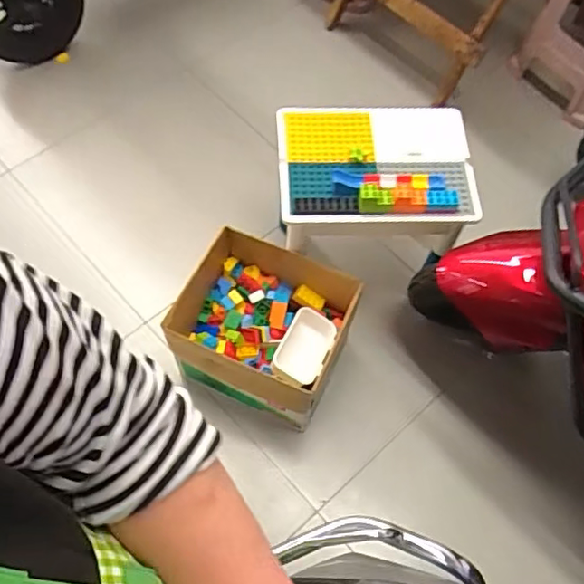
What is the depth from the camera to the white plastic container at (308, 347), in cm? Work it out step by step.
Opposite edges: (324, 315), (287, 382)
Physical span parallel to the image plane ~ 16.0 cm
Span in pixels = sqrt((324 - 287)**2 + (382 - 315)**2) = 77 px
Focal length ~ 590 px
Distance from the camera = focal length * physical span / span in pixels = 590 * 16.0 / 77 = 122.6 cm
